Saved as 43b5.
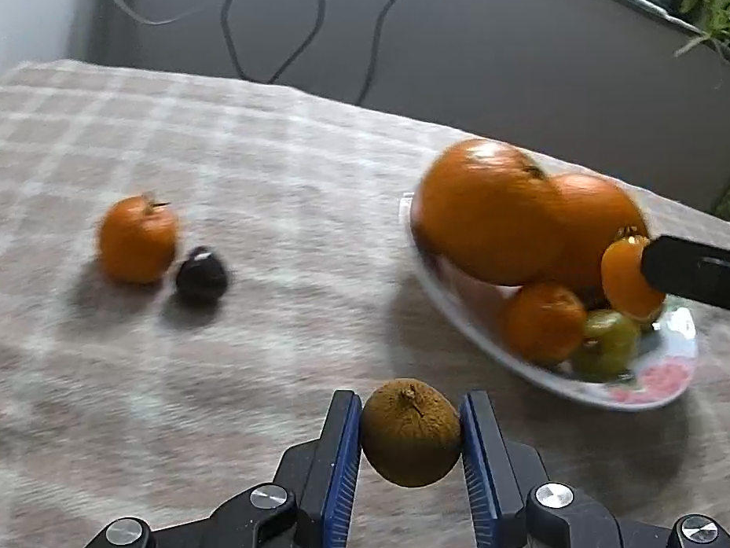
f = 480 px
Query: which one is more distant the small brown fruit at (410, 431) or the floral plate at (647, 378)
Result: the floral plate
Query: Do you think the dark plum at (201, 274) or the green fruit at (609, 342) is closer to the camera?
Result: the dark plum
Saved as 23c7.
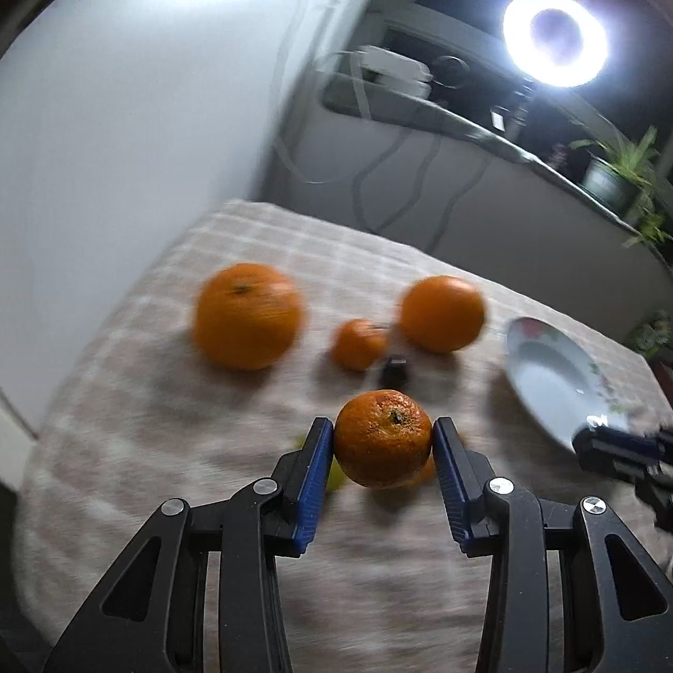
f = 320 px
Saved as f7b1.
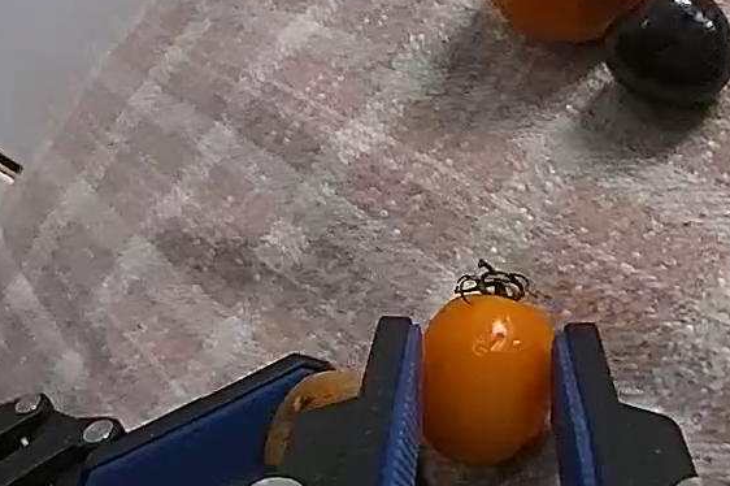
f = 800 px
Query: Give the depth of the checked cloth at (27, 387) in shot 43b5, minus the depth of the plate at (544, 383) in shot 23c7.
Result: -6.6 inches
